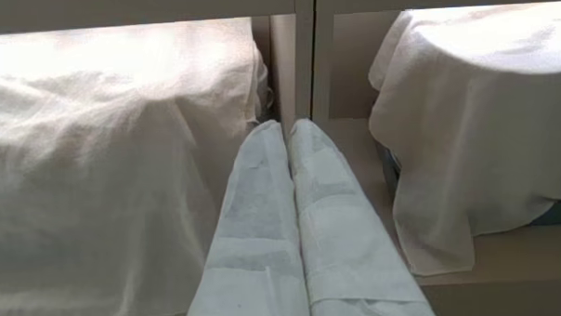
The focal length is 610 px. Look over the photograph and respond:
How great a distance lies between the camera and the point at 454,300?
817mm

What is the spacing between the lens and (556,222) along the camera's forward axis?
853mm

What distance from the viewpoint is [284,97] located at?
67.6 centimetres

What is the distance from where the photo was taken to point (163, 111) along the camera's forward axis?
71.2 cm

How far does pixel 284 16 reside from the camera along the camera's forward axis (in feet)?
1.860

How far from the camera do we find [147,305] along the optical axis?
0.761 meters

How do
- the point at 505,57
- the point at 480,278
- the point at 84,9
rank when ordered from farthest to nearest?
1. the point at 480,278
2. the point at 505,57
3. the point at 84,9

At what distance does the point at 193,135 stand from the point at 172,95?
5.4cm

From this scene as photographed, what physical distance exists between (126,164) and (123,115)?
0.058 metres

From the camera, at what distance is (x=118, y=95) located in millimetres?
733

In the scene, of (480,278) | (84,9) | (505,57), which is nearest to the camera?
(84,9)

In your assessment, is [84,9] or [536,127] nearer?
[84,9]

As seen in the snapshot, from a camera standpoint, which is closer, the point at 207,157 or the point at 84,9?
the point at 84,9

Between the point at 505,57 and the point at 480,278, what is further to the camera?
the point at 480,278

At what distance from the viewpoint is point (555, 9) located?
30.60 inches

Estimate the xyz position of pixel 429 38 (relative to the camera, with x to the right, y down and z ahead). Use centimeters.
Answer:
(17.8, -14.3, 74.6)

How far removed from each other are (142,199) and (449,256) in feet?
1.326

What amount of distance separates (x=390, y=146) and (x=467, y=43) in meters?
0.182

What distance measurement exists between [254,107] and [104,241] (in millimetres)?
255

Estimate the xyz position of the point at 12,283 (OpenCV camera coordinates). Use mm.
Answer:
(-350, 164, 764)

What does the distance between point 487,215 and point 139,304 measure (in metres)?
0.464

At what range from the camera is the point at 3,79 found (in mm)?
766

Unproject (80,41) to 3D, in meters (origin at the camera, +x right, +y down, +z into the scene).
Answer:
(-0.272, -0.159, 0.811)
